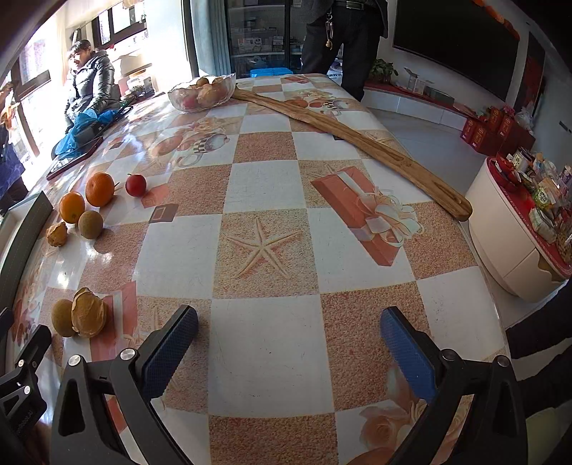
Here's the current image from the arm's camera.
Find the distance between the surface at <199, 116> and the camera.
277mm
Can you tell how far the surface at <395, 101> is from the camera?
1474mm
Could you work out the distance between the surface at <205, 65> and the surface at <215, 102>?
1225mm
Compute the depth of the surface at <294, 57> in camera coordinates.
1274mm
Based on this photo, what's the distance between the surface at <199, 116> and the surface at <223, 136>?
107mm
